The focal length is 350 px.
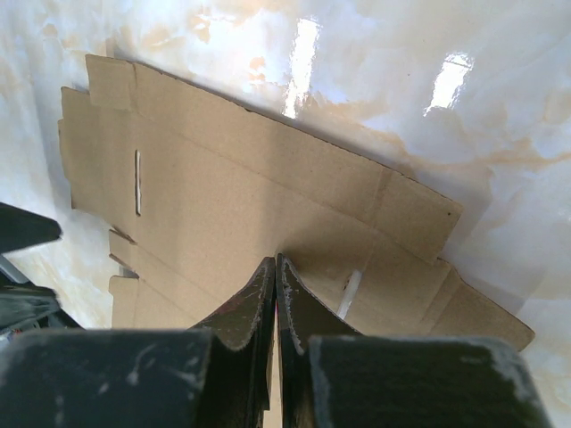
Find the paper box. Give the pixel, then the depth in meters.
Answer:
(250,188), 0.147 meters

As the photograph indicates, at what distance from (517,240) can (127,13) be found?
17.4 centimetres

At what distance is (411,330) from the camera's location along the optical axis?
0.424 feet

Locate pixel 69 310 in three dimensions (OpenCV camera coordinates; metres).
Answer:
(-0.201, 0.087, 0.322)

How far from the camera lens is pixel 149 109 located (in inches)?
6.38

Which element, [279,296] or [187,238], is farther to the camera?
[187,238]

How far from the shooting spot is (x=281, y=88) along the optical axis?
124 mm

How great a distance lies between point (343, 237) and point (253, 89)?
0.065 m

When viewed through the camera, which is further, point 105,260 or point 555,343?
point 105,260

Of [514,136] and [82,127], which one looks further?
[82,127]

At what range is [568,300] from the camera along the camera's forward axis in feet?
0.325

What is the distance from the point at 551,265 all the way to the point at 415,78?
0.066 meters

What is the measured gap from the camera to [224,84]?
0.136 metres

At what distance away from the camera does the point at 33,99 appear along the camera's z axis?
0.721ft

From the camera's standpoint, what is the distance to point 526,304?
105 mm

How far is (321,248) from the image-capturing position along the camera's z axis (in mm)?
138

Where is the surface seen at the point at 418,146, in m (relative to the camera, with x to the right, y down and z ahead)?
(0.041, -0.021, 0.106)

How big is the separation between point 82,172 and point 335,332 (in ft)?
0.642
